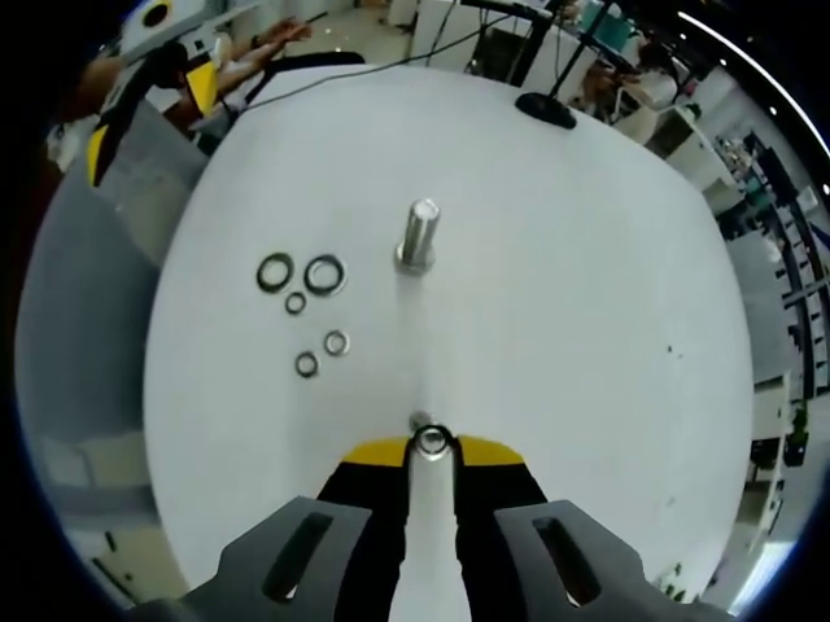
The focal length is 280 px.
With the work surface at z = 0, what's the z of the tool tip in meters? 0.061
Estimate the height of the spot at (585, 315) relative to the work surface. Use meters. 0.000
